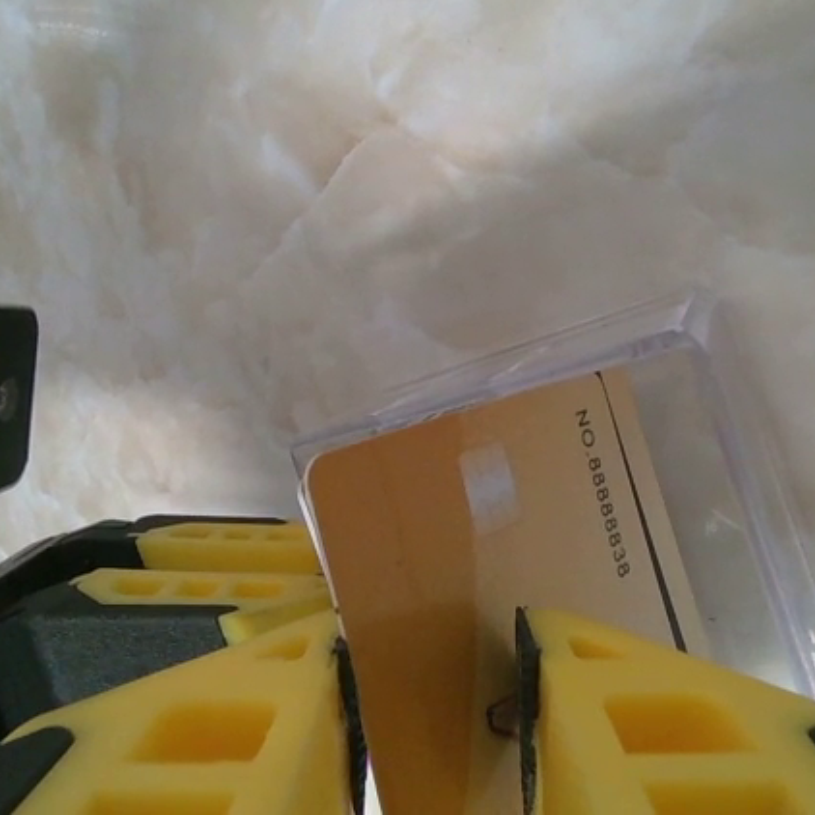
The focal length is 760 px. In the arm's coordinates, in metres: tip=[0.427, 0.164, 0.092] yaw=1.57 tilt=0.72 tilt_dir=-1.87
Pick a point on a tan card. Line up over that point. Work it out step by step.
Tan card: at (477, 526)
Spot straight below the gripper: (443, 646)
Gap right in the picture ≈ 0.000 m
Gap up in the picture ≈ 0.014 m
Picture right, in the arm's axes = (cos(yaw), sin(yaw)) = (cos(1.57), sin(1.57)) = (0.001, 1.000)
Picture up, in the arm's axes = (-sin(yaw), cos(yaw)) = (-1.000, 0.001)
Move = gap right × picture right + gap up × picture up = 0.000 × (0.001, 1.000) + 0.014 × (-1.000, 0.001) = (-0.014, 0.000) m
New position = tip + move = (0.427, 0.164) + (-0.014, 0.000) = (0.413, 0.164) m
Length of the move = √((-0.014)² + 0.000²) = 0.014 m
Lined up before the move (within 0.02 m)? 0.014 < 0.02, so yes
